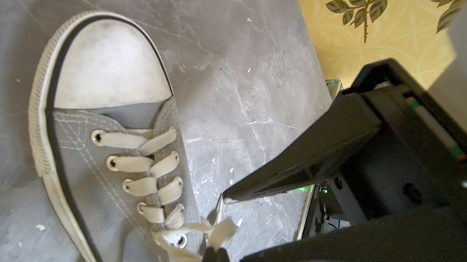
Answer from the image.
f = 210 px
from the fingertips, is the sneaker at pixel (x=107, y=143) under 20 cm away Yes.
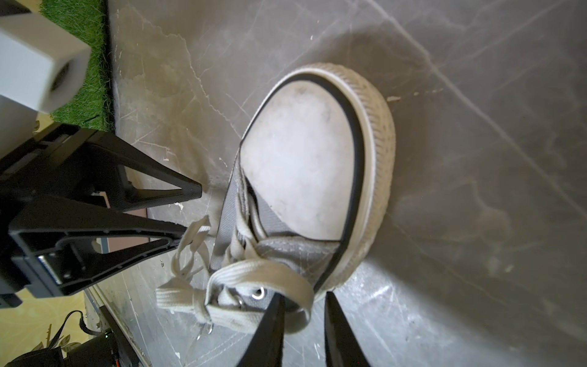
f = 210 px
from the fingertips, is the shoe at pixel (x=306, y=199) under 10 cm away Yes.
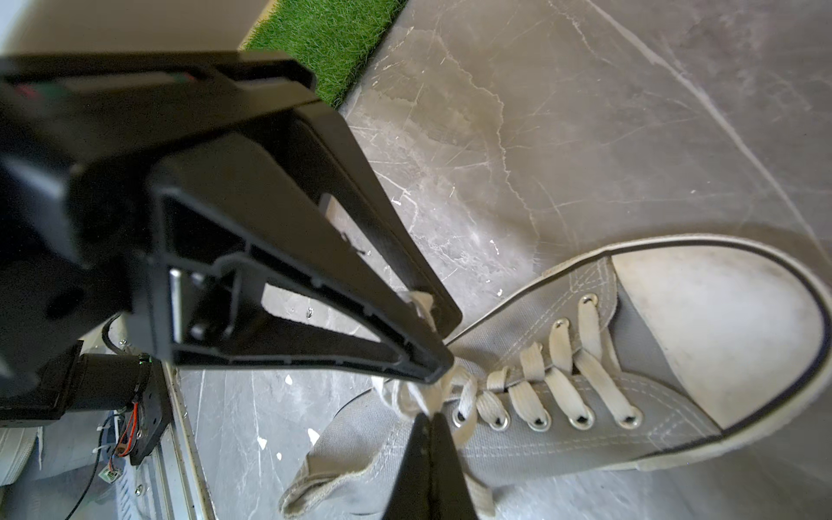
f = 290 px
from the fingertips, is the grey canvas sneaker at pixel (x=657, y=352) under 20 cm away Yes.
